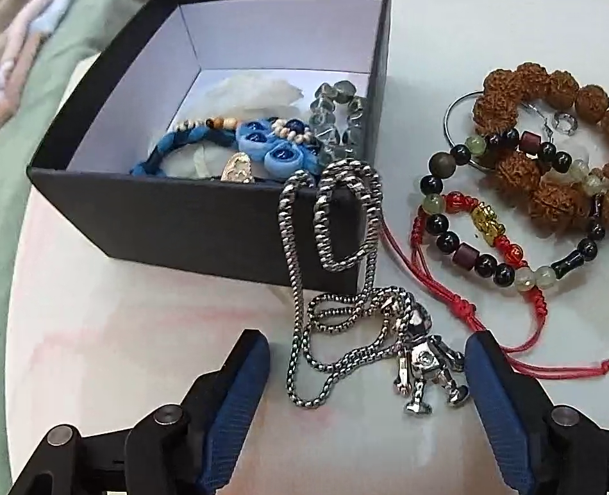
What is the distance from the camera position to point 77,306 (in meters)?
0.14

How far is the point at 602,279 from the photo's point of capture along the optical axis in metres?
0.12

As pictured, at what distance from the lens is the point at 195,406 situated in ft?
0.28

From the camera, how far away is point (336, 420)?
11.3cm

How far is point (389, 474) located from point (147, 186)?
0.344 feet

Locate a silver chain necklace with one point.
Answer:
[336, 238]

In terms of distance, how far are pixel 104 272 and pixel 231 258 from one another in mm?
65

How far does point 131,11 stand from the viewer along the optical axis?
1.257 ft

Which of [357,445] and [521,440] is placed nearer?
[521,440]

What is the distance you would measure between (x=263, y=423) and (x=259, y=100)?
0.397 ft

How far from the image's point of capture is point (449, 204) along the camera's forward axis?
13.9cm

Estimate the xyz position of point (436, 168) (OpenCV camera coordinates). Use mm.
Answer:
(47, -28, 134)

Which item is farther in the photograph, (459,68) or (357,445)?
(459,68)

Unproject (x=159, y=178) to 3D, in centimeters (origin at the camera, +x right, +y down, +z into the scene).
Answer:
(-3.6, -1.6, 9.1)

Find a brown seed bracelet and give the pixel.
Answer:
(574, 149)

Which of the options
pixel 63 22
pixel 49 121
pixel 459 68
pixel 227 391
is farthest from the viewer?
pixel 63 22

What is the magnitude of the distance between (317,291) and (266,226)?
0.134 feet

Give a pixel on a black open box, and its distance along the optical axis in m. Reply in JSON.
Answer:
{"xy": [208, 213], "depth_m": 0.099}

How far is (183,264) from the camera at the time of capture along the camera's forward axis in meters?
0.14

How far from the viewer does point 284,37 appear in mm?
167

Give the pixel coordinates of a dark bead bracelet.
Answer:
(486, 266)

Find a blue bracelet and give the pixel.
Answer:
(259, 149)
